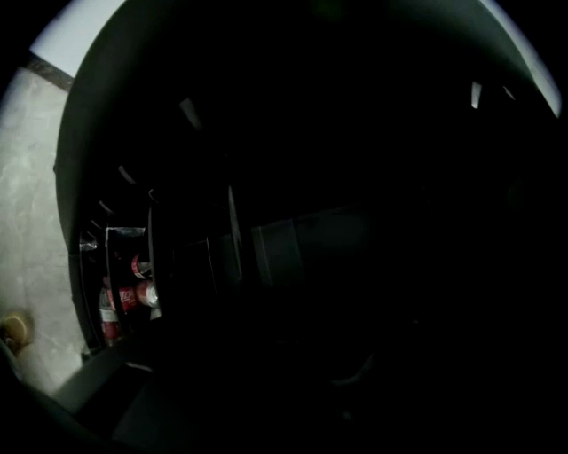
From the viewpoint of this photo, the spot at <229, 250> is 29.8 cm away.
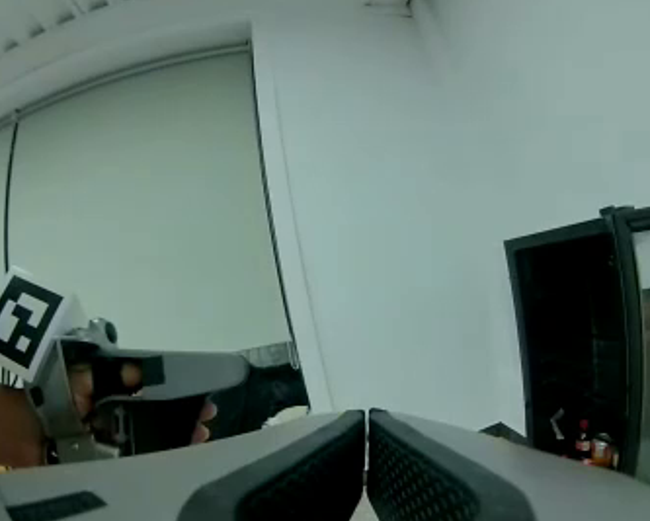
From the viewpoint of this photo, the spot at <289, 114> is 137.7 cm away.
